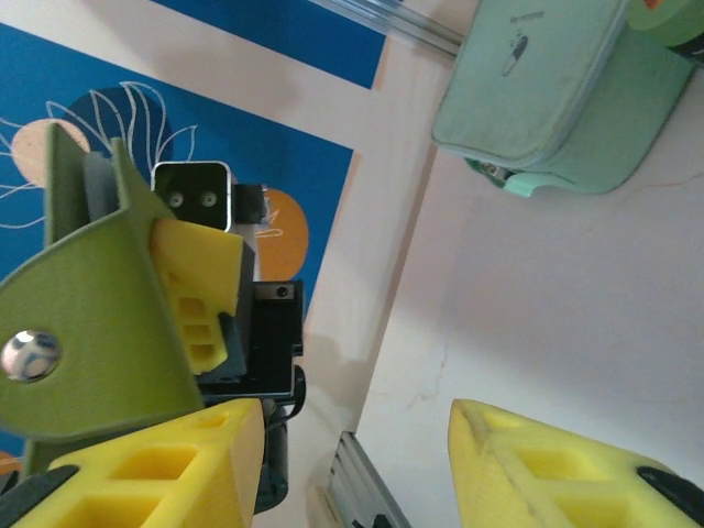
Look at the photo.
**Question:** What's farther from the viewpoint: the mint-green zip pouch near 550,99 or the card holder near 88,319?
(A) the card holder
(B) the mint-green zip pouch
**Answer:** B

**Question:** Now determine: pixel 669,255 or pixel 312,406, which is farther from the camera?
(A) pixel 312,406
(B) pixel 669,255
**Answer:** A

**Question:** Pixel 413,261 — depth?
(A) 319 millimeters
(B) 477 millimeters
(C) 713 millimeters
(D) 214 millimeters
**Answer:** C

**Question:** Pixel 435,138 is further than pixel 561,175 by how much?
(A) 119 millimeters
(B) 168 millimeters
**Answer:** B

